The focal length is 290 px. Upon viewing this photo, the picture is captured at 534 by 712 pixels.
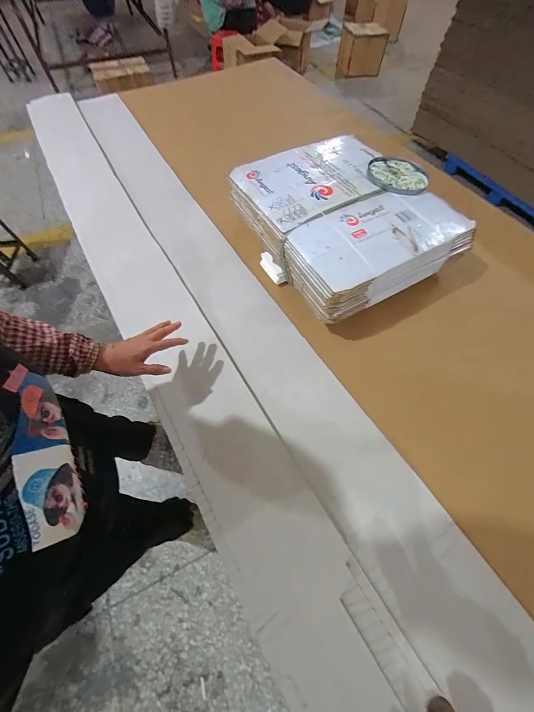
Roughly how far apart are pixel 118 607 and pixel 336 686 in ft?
3.263

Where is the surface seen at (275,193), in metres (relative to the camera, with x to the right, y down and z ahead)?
(0.023, -0.429, 0.719)

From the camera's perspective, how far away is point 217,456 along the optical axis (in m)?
0.576

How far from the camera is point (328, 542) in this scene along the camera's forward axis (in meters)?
0.513

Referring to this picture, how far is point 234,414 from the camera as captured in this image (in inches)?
23.93

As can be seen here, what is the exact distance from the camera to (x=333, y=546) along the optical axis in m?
0.511

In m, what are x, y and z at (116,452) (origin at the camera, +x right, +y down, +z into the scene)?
(-0.635, 0.394, 1.255)

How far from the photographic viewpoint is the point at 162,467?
1284mm

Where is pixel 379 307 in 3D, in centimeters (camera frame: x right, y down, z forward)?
(29.2, -13.1, 72.9)

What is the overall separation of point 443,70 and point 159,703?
3509 mm

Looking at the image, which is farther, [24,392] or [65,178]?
[65,178]

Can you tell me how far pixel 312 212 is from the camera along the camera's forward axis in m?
0.677

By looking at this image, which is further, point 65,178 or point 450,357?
point 65,178

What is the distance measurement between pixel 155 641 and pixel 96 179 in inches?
64.09

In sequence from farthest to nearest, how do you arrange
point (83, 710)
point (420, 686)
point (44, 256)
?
point (44, 256) > point (83, 710) > point (420, 686)

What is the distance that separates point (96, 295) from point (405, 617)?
6.388ft

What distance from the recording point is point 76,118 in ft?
3.895

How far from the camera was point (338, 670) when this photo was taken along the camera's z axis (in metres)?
0.452

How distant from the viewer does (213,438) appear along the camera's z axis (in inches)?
23.24

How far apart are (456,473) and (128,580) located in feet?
3.862

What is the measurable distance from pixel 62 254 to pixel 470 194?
2258 millimetres

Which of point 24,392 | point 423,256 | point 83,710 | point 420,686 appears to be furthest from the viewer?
point 83,710

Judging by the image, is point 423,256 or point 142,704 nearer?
point 423,256
